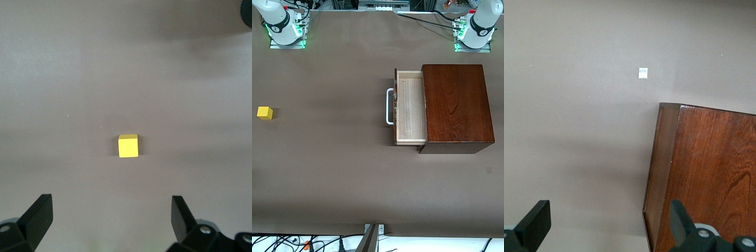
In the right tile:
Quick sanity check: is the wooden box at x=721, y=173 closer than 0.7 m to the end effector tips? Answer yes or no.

Yes.

